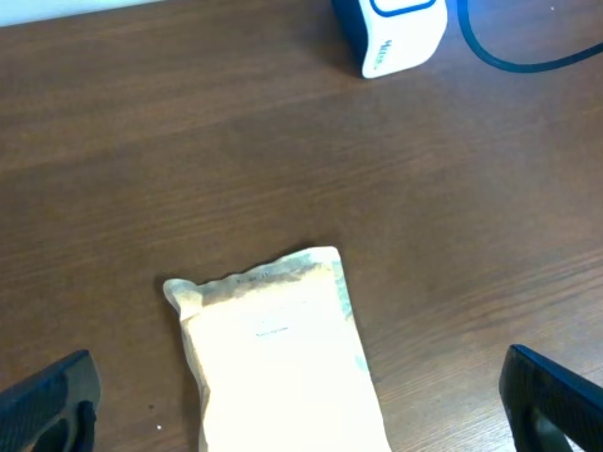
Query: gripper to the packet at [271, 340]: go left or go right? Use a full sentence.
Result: Relative to my fingers, the packet at [271, 340] is on my left.
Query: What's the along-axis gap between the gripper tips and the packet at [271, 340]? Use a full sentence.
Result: To be level with the packet at [271, 340], the gripper must still advance 7.2 in.
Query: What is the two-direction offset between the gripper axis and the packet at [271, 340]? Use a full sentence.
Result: In the tool frame, pointing the fingers straight at the packet at [271, 340] calls for a shift of 0.9 in to the left and 6.0 in down.
